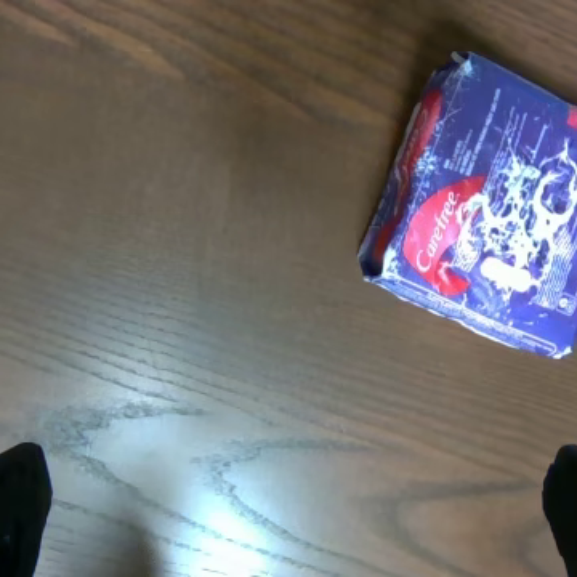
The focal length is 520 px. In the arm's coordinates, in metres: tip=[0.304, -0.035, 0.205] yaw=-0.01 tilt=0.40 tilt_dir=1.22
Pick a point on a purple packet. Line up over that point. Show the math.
Purple packet: pixel (489, 239)
Going straight down, the gripper lands at: (243, 317)
Error right in the picture ≈ 0.120 m
Error up in the picture ≈ 0.046 m
Picture right, in the arm's axes = (cos(yaw), sin(yaw)) = (cos(-0.01), sin(-0.01)) = (1.000, -0.010)
Picture up, in the arm's axes = (-sin(yaw), cos(yaw)) = (0.010, 1.000)
Move = error right × picture right + error up × picture up = 0.120 × (1.000, -0.010) + 0.046 × (0.010, 1.000) = (0.120, 0.045) m
Target = tip + move = (0.304, -0.035) + (0.120, 0.045) = (0.424, 0.010) m
Length of the move = √(0.120² + 0.045²) = 0.128 m
Lined up to begin with (within 0.02 m)? 0.128 ≥ 0.02, so no
